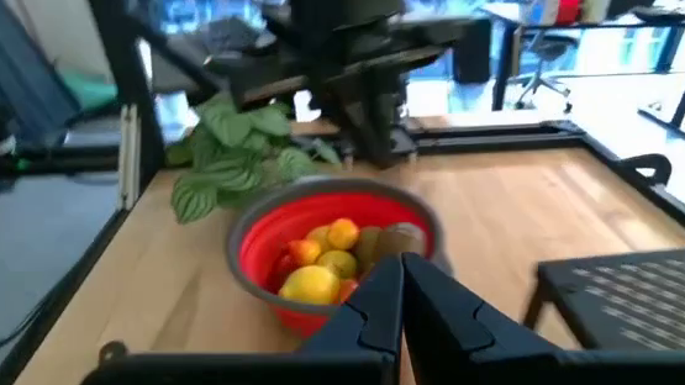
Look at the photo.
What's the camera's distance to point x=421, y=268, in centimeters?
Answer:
Point x=421, y=268 sits about 9.2 centimeters away.
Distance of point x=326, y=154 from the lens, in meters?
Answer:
I'd estimate 0.550 meters.
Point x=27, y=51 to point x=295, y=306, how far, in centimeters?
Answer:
They're about 340.6 centimeters apart.
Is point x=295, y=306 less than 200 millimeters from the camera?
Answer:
no
